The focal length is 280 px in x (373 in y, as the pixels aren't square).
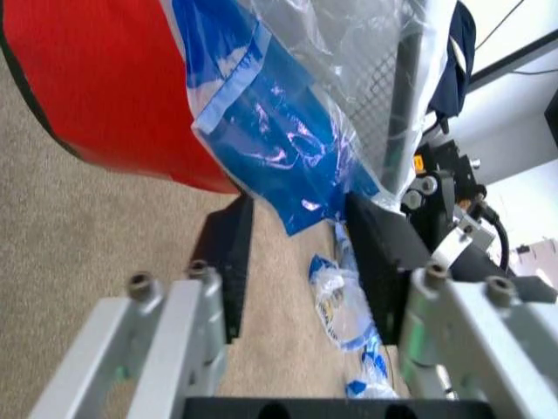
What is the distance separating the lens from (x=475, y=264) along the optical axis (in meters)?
0.20

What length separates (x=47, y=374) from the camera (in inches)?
12.99

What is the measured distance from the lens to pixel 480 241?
0.695 ft

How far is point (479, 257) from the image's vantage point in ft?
0.67

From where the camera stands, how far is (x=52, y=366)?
33.6 centimetres

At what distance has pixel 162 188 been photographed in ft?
1.79

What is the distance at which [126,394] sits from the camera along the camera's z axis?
393 millimetres
